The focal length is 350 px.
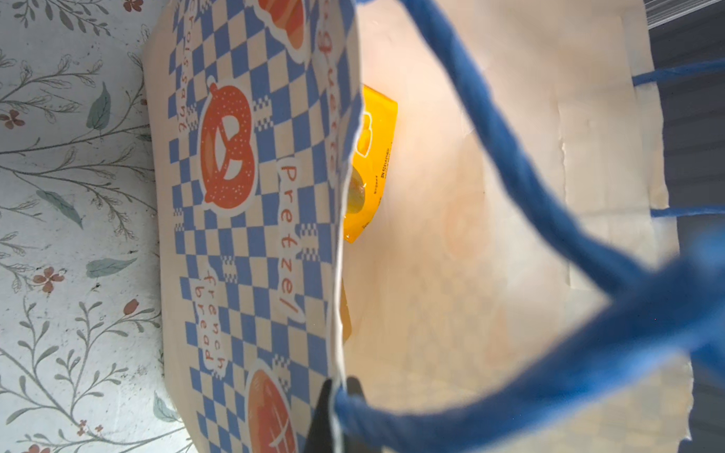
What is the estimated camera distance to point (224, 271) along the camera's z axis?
0.464 feet

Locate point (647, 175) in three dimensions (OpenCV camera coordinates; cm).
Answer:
(17.9, -3.1, 23.5)

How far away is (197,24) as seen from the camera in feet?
0.455

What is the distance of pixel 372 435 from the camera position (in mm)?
76

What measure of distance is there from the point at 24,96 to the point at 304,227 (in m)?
0.263

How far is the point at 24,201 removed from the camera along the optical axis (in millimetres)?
221

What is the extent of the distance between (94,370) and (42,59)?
0.211m

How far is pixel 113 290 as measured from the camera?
0.253m

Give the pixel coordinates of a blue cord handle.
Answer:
(479,116)

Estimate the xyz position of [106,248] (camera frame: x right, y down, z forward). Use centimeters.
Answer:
(-19.0, 1.5, 25.0)

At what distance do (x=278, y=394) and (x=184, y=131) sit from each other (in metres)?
0.119

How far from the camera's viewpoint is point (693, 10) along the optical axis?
28.31 inches

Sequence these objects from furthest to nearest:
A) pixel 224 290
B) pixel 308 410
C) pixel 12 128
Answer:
pixel 12 128 > pixel 224 290 > pixel 308 410

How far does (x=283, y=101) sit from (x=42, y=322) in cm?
24.8

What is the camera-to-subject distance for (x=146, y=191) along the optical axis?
10.57 inches

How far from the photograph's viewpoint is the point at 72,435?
0.237m

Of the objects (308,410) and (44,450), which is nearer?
(308,410)

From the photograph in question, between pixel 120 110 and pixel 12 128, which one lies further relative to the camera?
pixel 120 110
